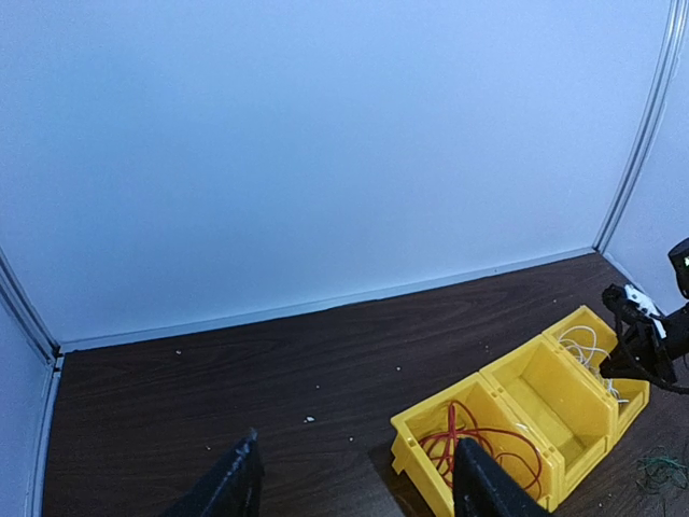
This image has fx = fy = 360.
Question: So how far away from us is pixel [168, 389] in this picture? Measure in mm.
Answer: Somewhere near 418 mm.

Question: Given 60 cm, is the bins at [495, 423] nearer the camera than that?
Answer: yes

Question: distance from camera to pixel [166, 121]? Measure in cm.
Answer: The camera is 34.3 cm from pixel [166, 121].

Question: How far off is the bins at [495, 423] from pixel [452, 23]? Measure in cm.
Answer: Somewhere around 47.7 cm.

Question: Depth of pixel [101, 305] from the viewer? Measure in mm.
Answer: I'd say 450 mm.

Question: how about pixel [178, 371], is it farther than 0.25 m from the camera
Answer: yes

